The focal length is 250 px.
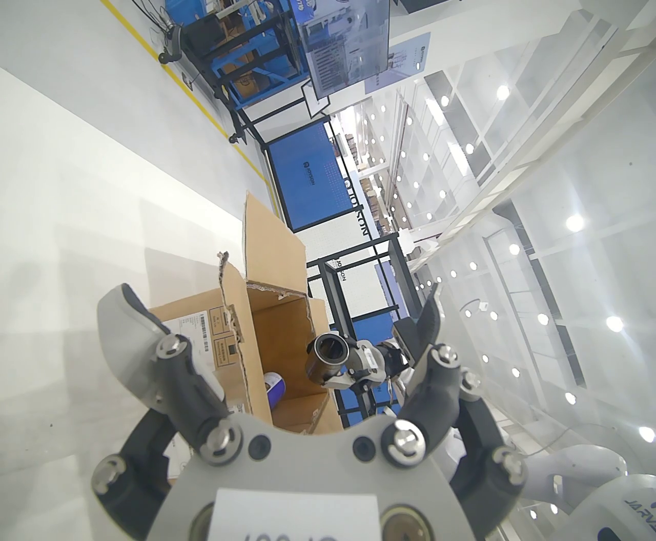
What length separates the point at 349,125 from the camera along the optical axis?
15.550ft

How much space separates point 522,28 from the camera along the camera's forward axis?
264.6 cm

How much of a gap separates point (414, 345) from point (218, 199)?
206.2 cm

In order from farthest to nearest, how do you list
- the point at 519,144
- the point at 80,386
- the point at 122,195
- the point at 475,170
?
the point at 475,170 > the point at 519,144 > the point at 122,195 > the point at 80,386

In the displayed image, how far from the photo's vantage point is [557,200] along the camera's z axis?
3.47 metres

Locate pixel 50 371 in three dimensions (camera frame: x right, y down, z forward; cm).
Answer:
(-24.3, 9.0, 20.8)

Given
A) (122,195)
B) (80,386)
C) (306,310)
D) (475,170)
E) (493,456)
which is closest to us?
(493,456)

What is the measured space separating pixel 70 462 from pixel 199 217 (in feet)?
1.46

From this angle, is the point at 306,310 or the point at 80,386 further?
the point at 306,310

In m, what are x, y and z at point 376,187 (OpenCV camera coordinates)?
(1.383, -1.923, 5.385)

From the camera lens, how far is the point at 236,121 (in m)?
2.70

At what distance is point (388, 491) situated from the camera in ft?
0.16

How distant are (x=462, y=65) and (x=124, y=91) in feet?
15.07

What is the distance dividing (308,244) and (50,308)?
3271 millimetres

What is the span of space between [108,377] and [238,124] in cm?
312.9

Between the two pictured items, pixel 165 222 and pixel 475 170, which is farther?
pixel 475 170

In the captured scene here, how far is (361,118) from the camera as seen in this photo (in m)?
4.76

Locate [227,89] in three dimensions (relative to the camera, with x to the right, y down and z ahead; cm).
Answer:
(-95.4, -204.3, 261.8)

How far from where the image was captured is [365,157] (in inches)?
204.63

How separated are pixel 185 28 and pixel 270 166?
2003mm

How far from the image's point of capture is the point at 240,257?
2.179 feet

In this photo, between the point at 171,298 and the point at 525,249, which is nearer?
the point at 171,298

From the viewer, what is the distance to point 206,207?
0.57 metres
